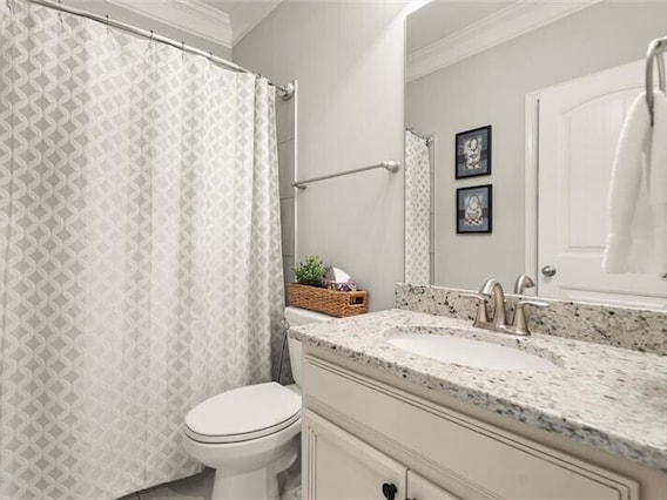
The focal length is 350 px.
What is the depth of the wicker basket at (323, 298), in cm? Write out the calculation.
Endpoints: (288, 297), (367, 305)
True size ≈ 33.4 cm
Size in the image = √((367 - 288)² + (305 - 297)²) = 79 px
Distance = focal length × true size / size in the image = 350 × 33.4 / 79 = 148.0 cm
